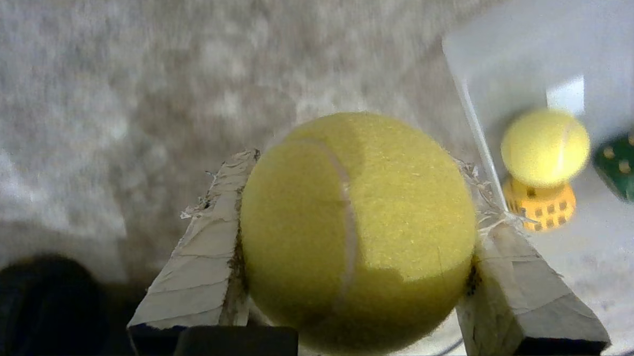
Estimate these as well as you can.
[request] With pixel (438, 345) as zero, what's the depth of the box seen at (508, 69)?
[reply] My estimate is -307 mm.
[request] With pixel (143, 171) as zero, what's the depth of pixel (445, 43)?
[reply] My estimate is -70 mm.
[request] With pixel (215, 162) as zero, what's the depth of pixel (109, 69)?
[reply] My estimate is -60 mm.
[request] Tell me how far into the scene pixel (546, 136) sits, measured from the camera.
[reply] Its depth is about 280 mm.
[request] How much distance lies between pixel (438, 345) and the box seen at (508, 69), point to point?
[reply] The distance is about 492 mm.
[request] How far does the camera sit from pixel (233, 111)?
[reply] Its depth is about 301 mm.
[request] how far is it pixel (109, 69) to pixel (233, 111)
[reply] I'd say 100 mm.
